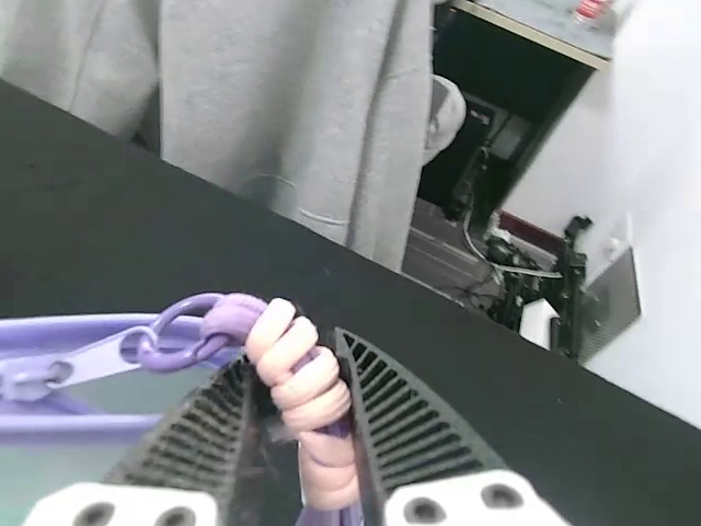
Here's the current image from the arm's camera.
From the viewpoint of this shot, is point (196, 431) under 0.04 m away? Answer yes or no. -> no
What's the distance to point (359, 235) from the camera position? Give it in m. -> around 0.694 m
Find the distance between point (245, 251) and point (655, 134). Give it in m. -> around 1.262 m
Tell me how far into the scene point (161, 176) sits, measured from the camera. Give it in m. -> around 0.497 m
